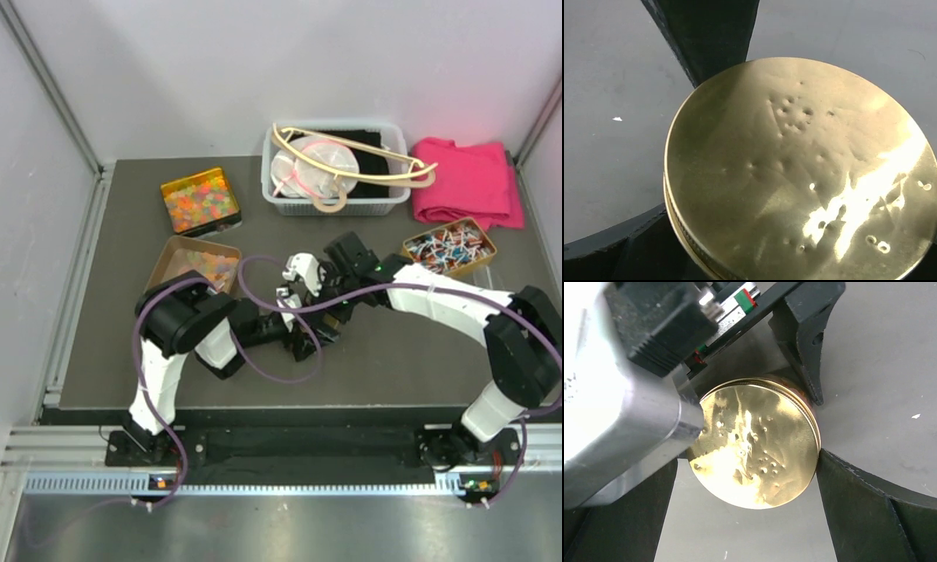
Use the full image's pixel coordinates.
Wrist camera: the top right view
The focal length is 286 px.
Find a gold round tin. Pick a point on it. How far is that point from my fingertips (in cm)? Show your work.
Where the fingertips would meet: pixel (778, 199), depth ~ 14.9 cm
Gold round tin: pixel (795, 155), depth ~ 8.0 cm
Ahead = object depth - fingertip depth = 8.0 - 14.9 = -6.9 cm
Right of the fingertips ~ 0.4 cm
Down from the fingertips ~ -2.1 cm
Total distance = sqrt(ahead**2 + right**2 + down**2) = sqrt((-6.9)**2 + 0.4**2 + (-2.1)**2) = 7.2 cm
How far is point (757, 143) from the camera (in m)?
0.081
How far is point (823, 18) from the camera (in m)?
0.239
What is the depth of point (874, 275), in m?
0.067
